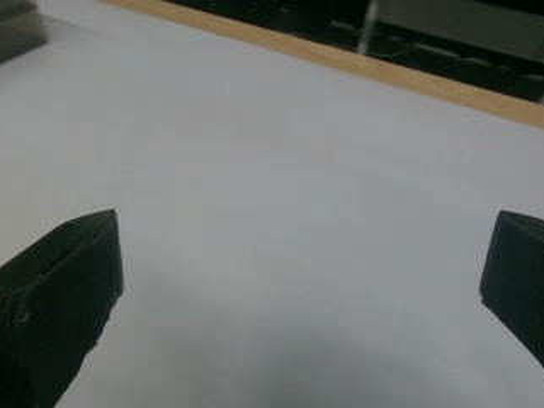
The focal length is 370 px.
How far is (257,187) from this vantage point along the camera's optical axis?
0.843 ft

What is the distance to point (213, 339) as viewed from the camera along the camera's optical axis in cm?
18.1

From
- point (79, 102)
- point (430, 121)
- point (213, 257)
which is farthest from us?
point (430, 121)

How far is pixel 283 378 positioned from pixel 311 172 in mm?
147

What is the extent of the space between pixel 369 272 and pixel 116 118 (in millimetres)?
226

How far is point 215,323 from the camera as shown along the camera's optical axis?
0.19 metres

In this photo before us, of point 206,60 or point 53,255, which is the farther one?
point 206,60

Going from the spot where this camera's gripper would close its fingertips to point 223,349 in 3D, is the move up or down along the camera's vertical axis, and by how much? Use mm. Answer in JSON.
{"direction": "down", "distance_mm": 64}

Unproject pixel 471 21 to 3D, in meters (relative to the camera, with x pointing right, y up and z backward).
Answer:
(0.783, 0.717, -1.458)

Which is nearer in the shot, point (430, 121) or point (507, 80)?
point (430, 121)

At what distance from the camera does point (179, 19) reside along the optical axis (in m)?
0.49

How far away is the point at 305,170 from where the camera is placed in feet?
0.90

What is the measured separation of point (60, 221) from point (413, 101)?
32.3 cm

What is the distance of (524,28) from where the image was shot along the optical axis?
138.8 centimetres

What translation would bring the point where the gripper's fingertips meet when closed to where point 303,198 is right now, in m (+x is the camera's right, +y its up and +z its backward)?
(0.015, 0.011, -0.143)

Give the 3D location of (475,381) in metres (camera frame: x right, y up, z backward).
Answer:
(0.099, -0.087, -0.182)

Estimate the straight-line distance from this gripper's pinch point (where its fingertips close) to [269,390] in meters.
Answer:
0.10

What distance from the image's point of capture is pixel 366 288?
21.1 cm

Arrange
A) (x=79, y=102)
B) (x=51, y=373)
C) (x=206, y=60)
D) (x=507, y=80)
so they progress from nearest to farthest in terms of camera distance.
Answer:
(x=51, y=373) < (x=79, y=102) < (x=206, y=60) < (x=507, y=80)

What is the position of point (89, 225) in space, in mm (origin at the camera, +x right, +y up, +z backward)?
(-39, -5, -78)

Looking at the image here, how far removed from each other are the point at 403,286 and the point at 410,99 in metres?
0.22

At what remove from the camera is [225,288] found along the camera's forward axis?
201 mm

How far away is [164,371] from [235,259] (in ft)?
0.23

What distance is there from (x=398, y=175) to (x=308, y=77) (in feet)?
0.50

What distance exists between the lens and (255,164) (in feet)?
0.90

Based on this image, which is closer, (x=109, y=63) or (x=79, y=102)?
(x=79, y=102)

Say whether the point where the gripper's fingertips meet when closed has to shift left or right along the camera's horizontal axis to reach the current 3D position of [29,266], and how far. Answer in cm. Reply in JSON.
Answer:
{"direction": "left", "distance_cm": 4.8}
